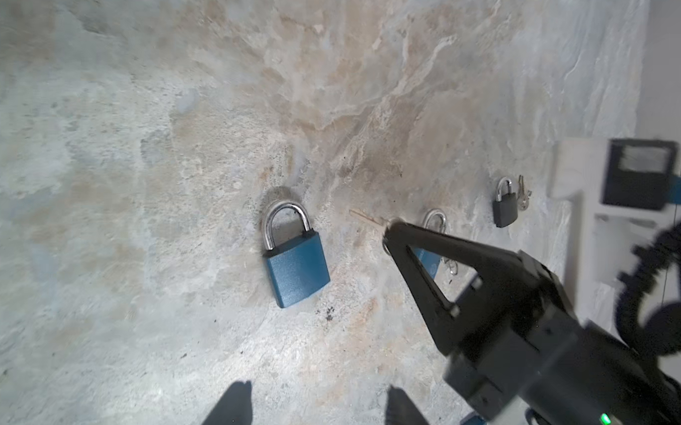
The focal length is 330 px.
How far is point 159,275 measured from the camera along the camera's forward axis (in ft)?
0.664

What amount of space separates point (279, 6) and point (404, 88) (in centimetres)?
12.4

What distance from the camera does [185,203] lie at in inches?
8.07

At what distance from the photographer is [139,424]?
8.15 inches

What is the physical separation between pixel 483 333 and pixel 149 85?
23.3cm

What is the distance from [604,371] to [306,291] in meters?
0.172

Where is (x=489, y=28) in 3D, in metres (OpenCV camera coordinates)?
(0.149, -0.174, 0.346)

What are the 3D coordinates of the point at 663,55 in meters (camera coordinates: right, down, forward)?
(0.533, -0.244, 0.589)

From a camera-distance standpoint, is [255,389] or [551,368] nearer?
[551,368]

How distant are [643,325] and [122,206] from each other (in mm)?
286

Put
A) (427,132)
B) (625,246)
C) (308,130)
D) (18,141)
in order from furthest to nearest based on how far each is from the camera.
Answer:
(427,132) → (308,130) → (625,246) → (18,141)

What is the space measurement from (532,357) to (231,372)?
190 millimetres

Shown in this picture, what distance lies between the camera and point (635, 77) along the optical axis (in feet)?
1.818

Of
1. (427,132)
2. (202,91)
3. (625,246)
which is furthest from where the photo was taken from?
(427,132)

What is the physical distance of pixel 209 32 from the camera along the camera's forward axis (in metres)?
0.200

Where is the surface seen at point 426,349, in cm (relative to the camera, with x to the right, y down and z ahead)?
(8.8, 13.4, 35.7)

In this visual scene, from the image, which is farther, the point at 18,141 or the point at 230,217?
the point at 230,217

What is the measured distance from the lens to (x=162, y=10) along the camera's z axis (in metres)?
0.185

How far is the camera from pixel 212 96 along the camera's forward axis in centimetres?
20.6

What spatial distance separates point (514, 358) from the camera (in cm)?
16.7

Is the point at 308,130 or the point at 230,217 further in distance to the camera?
the point at 308,130

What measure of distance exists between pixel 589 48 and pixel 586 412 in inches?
18.26

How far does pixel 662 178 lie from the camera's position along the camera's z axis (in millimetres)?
161
